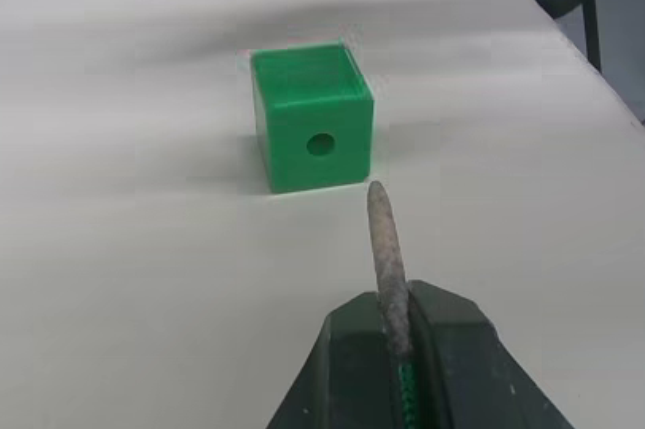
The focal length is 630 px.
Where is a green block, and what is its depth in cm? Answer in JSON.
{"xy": [312, 94], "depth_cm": 15.8}
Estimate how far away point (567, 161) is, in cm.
18.8
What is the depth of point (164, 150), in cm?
18.7
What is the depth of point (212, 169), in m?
0.181
